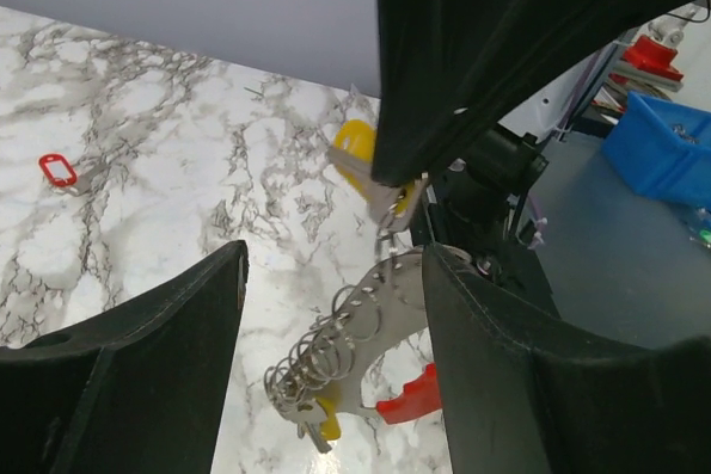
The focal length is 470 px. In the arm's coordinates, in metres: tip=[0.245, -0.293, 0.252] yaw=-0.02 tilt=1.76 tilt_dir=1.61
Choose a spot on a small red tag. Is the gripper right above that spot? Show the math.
Small red tag: pixel (59, 172)
Spot straight below the gripper: below the picture
Error right in the picture ≈ -0.225 m
Error up in the picture ≈ 0.250 m
Picture right, in the arm's axes = (cos(yaw), sin(yaw)) = (cos(-0.02), sin(-0.02)) = (1.000, -0.020)
Picture up, in the arm's axes = (-sin(yaw), cos(yaw)) = (0.020, 1.000)
Move = error right · picture right + error up · picture up = -0.225 · (1.000, -0.020) + 0.250 · (0.020, 1.000) = (-0.220, 0.255) m
Goal = tip + move = (0.245, -0.293) + (-0.220, 0.255) = (0.025, -0.038) m
Distance to move = √((-0.220)² + 0.255²) = 0.337 m
Lined up (within 0.02 m)? 0.337 ≥ 0.02, so no
